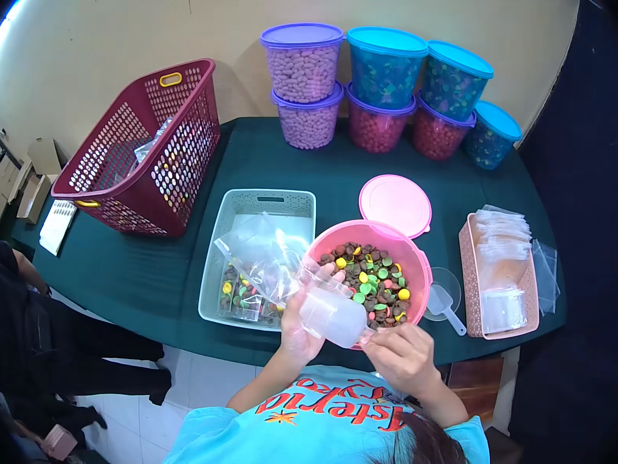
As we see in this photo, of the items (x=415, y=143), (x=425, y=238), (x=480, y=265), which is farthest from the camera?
(x=415, y=143)

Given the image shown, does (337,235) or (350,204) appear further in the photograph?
(350,204)

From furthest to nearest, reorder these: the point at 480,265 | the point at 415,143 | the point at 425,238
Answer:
the point at 415,143, the point at 425,238, the point at 480,265

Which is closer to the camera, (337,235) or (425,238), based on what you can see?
(337,235)

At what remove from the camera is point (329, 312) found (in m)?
0.255

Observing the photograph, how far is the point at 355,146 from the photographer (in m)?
0.704

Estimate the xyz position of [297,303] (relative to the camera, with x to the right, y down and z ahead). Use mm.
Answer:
(-12, 75, 244)

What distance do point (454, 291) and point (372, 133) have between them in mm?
480

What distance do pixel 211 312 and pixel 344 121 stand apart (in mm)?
680

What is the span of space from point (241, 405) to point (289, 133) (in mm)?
688

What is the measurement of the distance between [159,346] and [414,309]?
129.6cm

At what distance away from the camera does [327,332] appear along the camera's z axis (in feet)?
0.838

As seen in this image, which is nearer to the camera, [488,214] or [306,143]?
[488,214]

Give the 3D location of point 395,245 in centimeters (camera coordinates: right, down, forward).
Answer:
(17.3, 2.7, 45.6)

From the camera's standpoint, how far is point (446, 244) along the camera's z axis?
0.546 metres

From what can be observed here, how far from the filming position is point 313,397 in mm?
236

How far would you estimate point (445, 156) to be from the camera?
2.175 feet

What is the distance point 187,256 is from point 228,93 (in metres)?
0.596

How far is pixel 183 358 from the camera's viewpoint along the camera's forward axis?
110.6 cm

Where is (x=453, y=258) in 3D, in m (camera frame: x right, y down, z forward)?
(0.372, 0.070, 0.529)

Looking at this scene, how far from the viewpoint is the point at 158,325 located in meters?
0.487

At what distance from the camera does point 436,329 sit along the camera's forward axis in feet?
1.545

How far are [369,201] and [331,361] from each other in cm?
40.4
